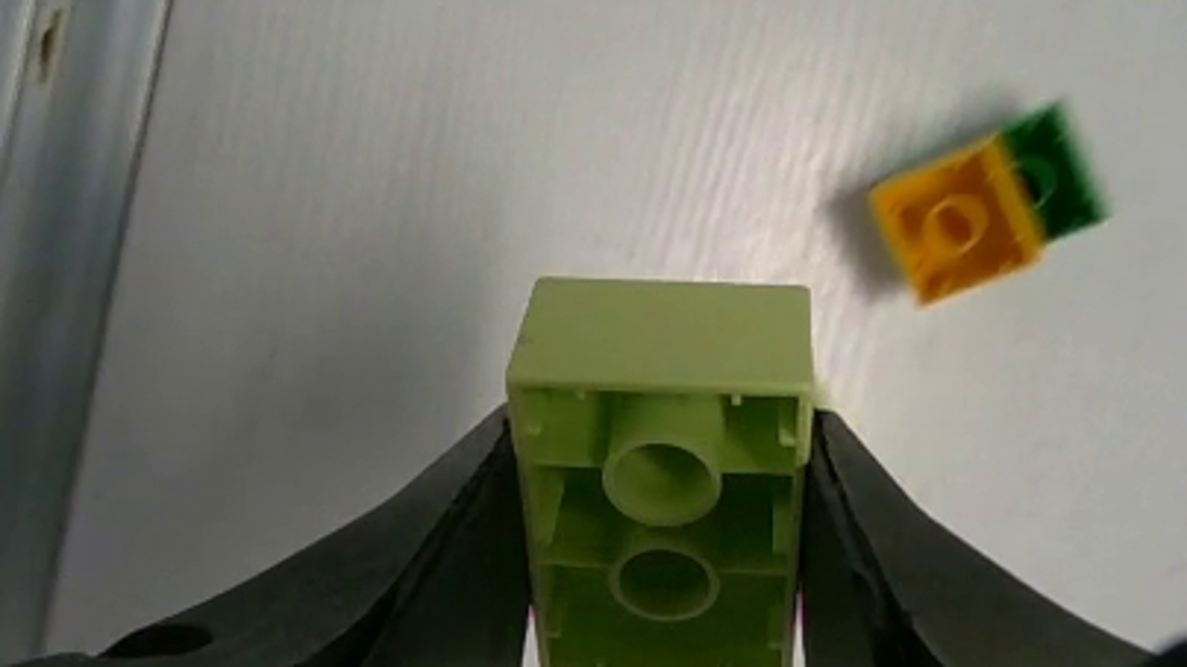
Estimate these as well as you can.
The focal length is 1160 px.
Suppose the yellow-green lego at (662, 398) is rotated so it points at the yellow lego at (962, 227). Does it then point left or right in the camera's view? right
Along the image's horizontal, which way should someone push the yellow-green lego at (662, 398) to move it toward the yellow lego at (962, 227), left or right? right
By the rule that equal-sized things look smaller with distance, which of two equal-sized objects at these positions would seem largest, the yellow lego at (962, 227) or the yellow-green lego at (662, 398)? the yellow-green lego
